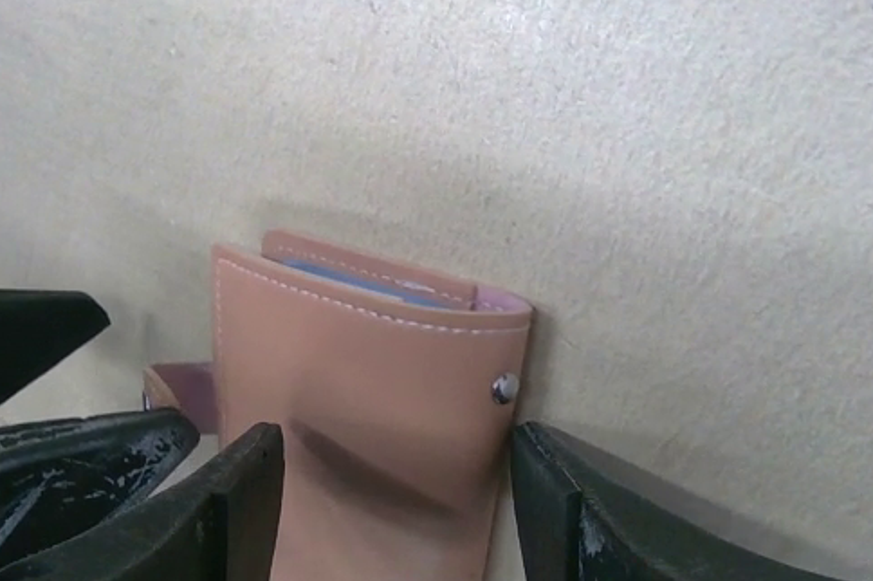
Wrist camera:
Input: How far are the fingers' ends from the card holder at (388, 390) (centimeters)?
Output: 1.2 cm.
